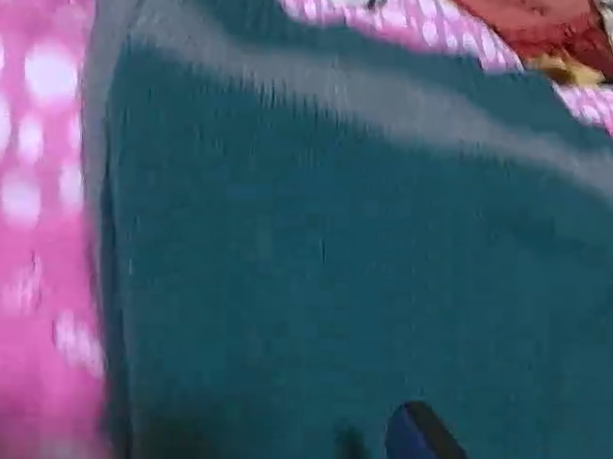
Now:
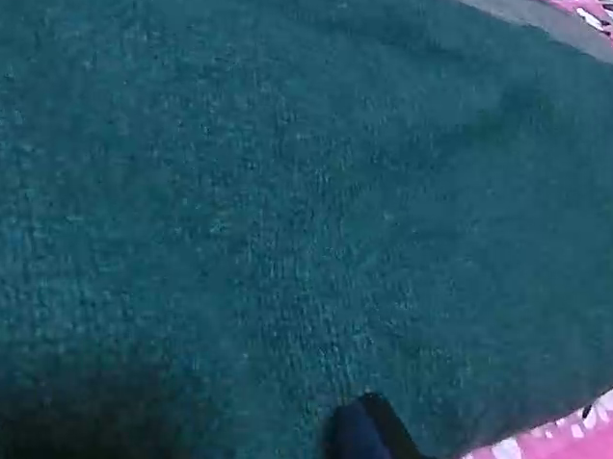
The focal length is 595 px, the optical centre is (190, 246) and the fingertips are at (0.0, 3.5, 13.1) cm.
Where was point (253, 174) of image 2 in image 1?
[399, 369]
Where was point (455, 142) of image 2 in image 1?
[567, 333]
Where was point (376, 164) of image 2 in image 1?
[496, 361]
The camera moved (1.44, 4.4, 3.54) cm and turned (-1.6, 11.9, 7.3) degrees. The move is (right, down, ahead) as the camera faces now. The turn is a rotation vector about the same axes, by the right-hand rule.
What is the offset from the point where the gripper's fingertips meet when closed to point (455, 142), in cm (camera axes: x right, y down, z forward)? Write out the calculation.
Match in image 1: (567, 333)
Lens distortion: too large to triangulate
Depth by eye ~ 15.8 cm
Right of the camera ~ 7.7 cm
Down from the camera ~ -3.0 cm
From the fingertips = (right, down, depth) - fingertips = (7.7, -3.0, 15.8) - (0.0, 3.5, 13.1) = (7.7, -6.5, 2.7) cm
Between the fingers? no
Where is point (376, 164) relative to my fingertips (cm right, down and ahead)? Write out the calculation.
Match in image 1: (496, 361)
Lens distortion: too large to triangulate
Depth by eye ~ 13.9 cm
Right of the camera ~ 4.5 cm
Down from the camera ~ -2.0 cm
From the fingertips = (right, down, depth) - fingertips = (4.5, -2.0, 13.9) - (0.0, 3.5, 13.1) = (4.5, -5.5, 0.8) cm
Between the fingers? no
